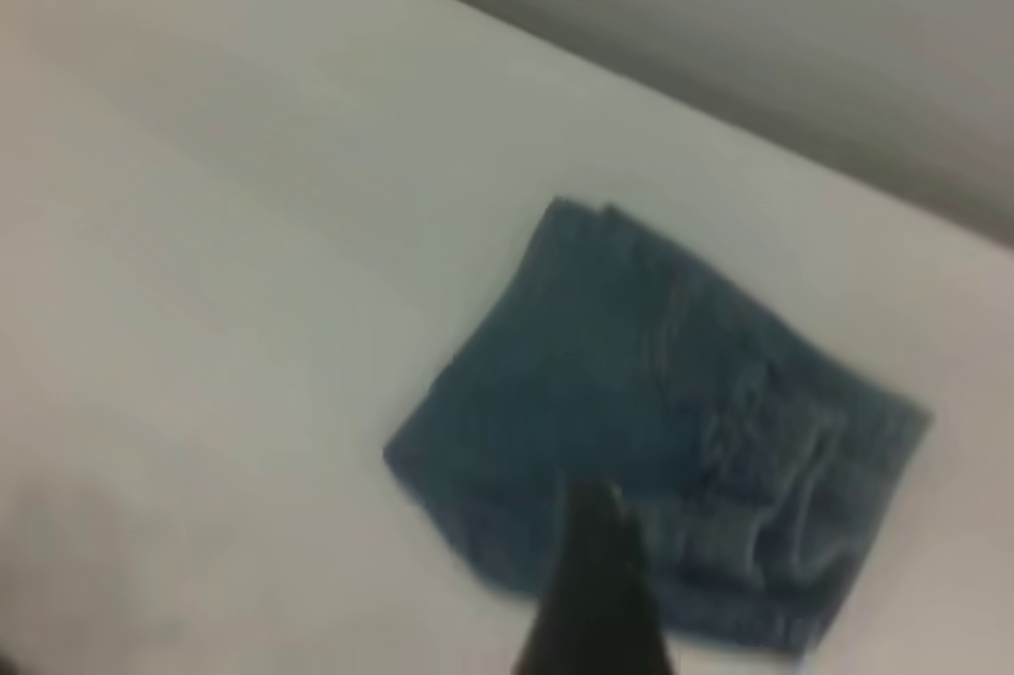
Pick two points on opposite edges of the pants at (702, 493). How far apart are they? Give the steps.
True size ≈ 26.2 cm
Opposite edges: (469, 337), (848, 592)
Size in the image = sqrt((848 - 469)^2 + (592 - 337)^2) = 457 px
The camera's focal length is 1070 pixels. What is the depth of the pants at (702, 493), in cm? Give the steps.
Depth = focal length * true size / size in the image = 1070 * 26.2 / 457 = 61.3 cm
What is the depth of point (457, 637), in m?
0.61
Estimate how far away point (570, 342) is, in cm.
68.0
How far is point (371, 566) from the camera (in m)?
0.64
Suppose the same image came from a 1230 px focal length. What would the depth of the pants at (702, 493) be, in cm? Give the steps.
Depth = focal length * true size / size in the image = 1230 * 26.2 / 457 = 70.5 cm
